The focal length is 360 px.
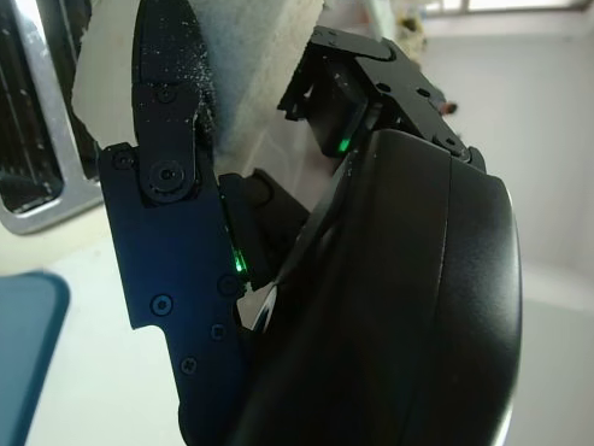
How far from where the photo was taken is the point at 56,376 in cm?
35.8

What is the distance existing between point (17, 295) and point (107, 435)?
245 millimetres

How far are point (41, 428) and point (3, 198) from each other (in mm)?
333

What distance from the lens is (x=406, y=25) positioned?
2.010 m

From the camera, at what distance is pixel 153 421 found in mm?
525

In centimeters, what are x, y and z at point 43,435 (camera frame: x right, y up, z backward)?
(-26.4, -22.3, -35.7)

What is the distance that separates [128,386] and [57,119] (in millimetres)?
410

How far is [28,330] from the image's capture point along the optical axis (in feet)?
1.055

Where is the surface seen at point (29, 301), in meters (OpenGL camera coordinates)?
(-0.250, -0.074, -0.318)

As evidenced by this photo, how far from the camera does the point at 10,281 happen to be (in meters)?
0.298

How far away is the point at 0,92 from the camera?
0.477ft

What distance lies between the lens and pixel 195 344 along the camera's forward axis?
0.068m

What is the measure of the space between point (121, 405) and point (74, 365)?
0.373 ft

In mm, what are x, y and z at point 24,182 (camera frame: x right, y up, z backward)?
(-128, 19, -159)

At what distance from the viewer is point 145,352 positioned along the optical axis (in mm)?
481

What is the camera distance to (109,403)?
1.426ft
